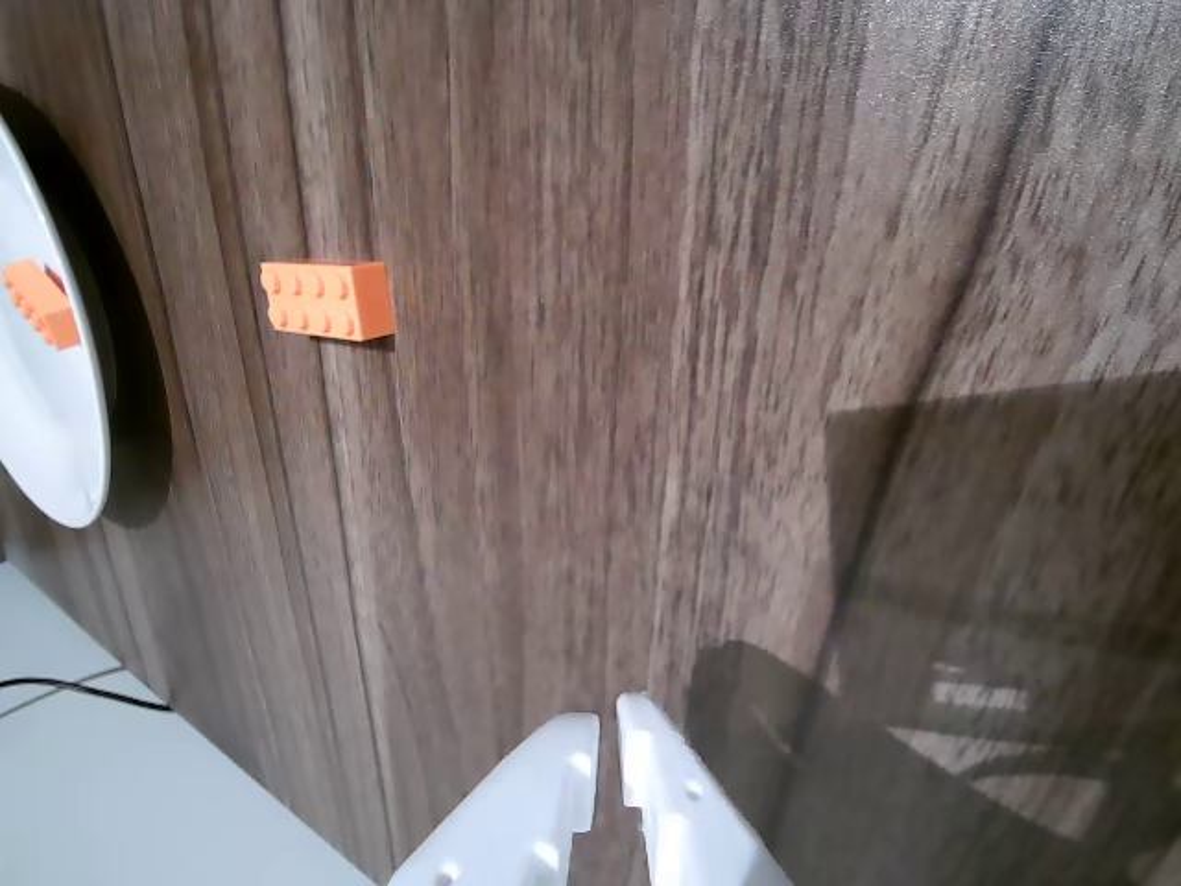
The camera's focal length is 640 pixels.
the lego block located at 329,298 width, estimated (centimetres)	2
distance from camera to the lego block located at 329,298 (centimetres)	15
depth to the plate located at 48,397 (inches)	12
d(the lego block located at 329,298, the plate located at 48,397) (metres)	0.25
